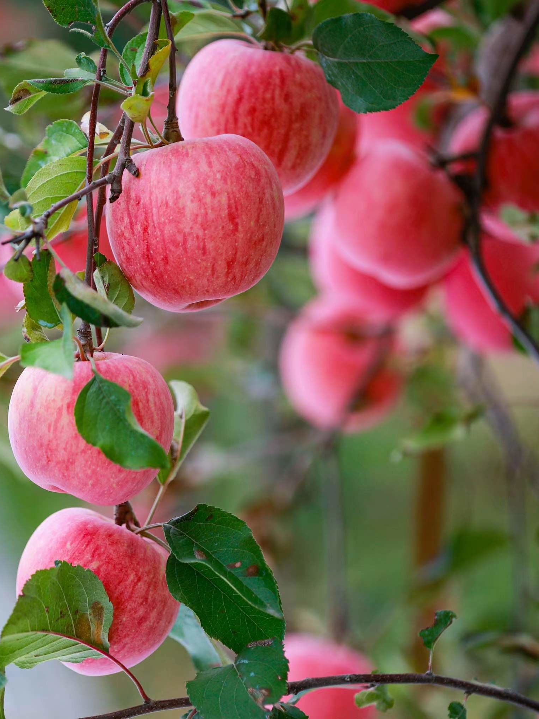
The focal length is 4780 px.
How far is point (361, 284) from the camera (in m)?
2.59
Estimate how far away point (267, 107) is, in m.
2.28
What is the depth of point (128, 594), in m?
2.24
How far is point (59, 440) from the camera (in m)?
2.21
